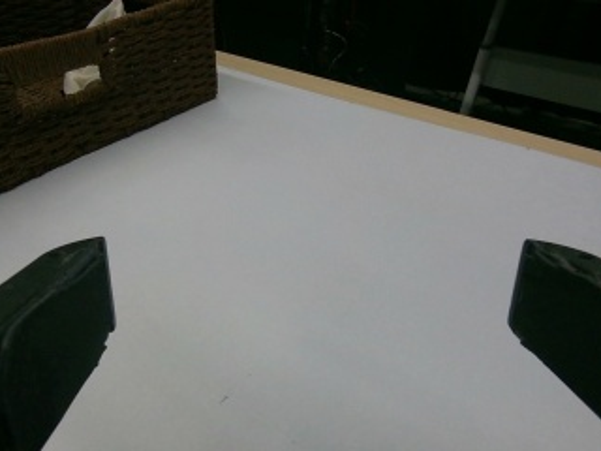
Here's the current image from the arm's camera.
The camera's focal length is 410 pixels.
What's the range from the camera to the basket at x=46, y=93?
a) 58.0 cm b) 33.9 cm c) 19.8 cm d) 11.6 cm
b

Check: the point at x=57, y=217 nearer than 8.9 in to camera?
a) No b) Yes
a

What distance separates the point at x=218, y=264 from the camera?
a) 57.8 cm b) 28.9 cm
b

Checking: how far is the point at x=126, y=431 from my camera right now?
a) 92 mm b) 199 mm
b

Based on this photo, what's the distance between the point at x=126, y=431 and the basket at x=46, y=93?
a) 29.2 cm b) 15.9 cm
a

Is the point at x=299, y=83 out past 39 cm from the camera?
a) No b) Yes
b

